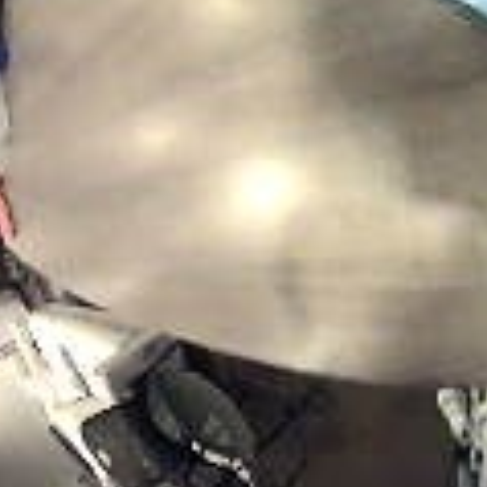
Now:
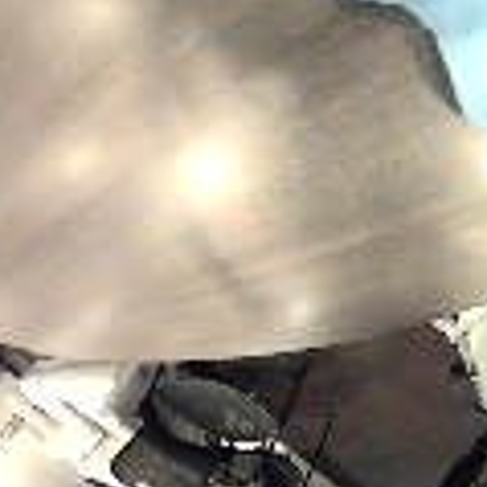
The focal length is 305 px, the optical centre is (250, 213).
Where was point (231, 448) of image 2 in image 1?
[199, 454]
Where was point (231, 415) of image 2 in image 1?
[214, 422]
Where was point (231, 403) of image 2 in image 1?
[219, 410]
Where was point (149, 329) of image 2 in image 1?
[182, 305]
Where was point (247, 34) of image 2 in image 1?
[373, 68]
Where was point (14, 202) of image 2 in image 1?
[105, 149]
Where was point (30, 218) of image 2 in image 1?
[115, 168]
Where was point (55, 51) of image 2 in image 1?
[194, 29]
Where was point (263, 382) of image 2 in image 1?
[256, 408]
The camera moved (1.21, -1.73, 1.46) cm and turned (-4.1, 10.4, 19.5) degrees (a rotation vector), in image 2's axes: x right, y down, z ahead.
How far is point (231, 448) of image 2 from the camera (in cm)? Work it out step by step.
Same point in image 1: (199, 454)
Lens distortion: too large to triangulate
Estimated depth ≈ 125.2 cm
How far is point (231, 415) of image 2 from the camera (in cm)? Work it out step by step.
Same point in image 1: (214, 422)
Lens distortion: too large to triangulate
Estimated depth ≈ 110.5 cm
